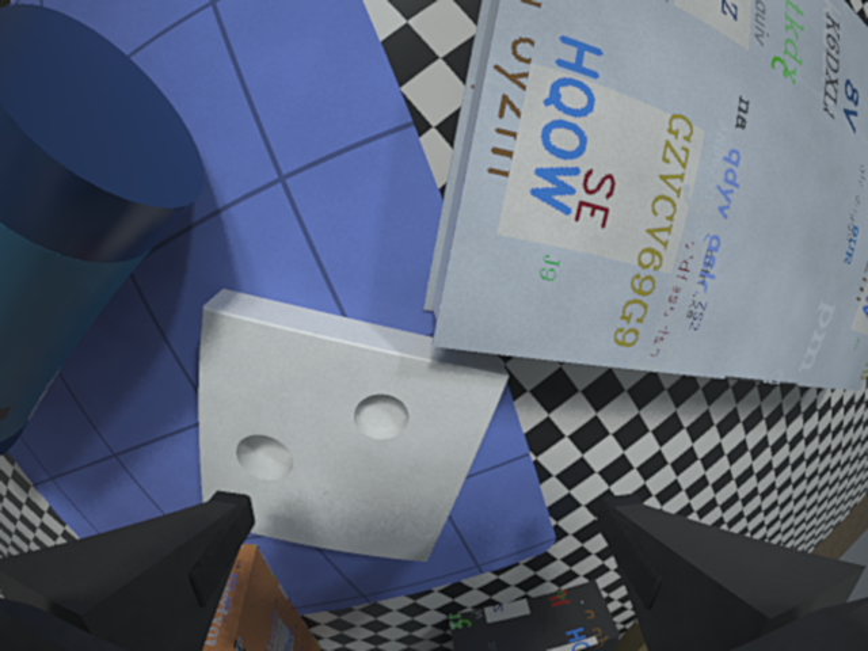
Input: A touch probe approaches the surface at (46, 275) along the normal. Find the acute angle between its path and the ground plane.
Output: 38 degrees
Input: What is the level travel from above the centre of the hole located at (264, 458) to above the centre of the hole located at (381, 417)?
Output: 4 centimeters
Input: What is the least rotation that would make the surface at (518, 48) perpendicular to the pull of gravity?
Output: 0 degrees
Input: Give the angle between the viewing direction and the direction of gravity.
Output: 23 degrees
